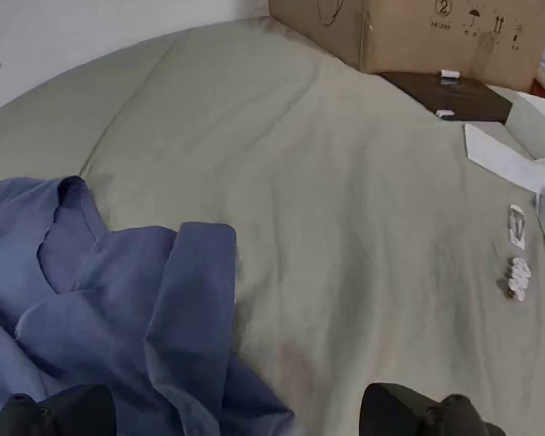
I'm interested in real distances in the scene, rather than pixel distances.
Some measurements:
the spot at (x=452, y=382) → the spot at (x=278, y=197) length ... 18.8cm
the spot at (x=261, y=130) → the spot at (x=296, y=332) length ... 22.1cm
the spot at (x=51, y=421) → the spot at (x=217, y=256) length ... 15.9cm
